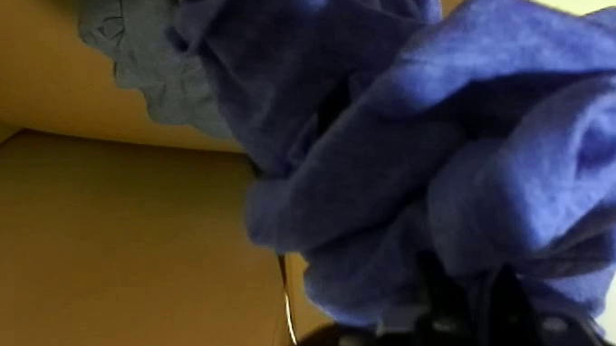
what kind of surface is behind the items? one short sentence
A plain, smooth orange-brown surface is behind them.
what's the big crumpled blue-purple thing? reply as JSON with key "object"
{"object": "bunched-up cloth"}
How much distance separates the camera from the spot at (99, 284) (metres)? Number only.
0.940
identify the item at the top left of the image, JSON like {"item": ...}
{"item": "crumpled grey fabric"}
